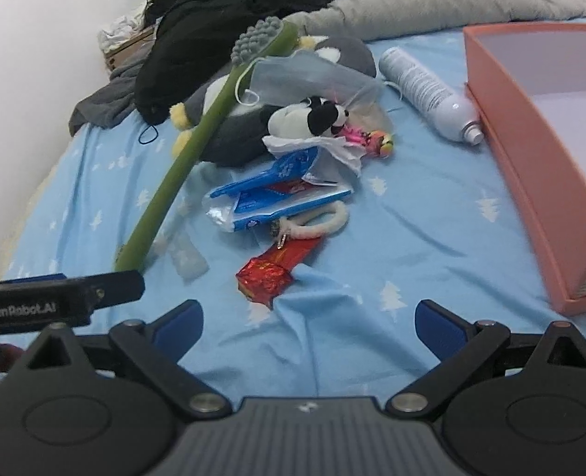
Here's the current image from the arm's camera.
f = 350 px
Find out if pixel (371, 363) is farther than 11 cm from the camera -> yes
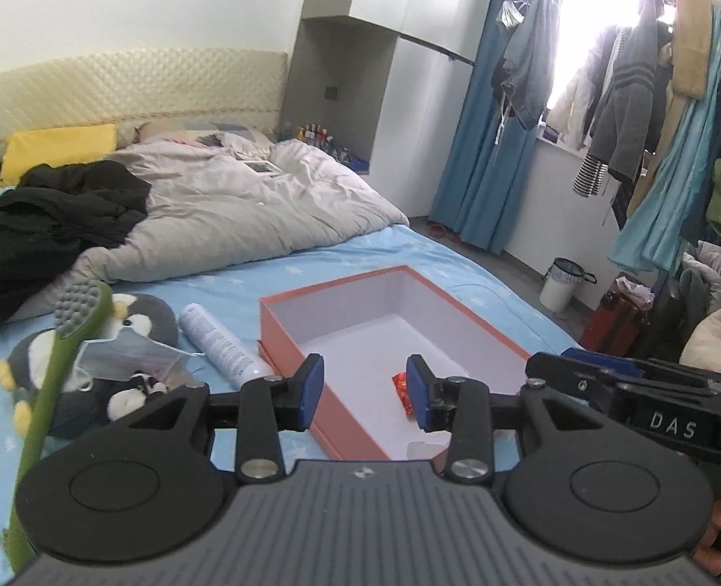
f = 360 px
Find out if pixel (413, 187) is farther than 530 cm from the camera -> no
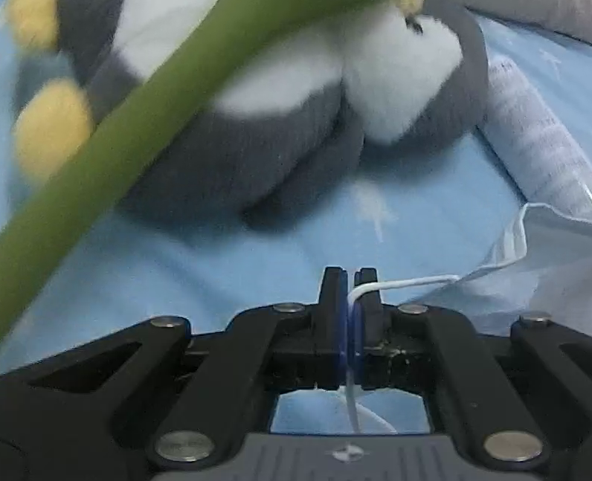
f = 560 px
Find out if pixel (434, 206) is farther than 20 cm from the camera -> yes
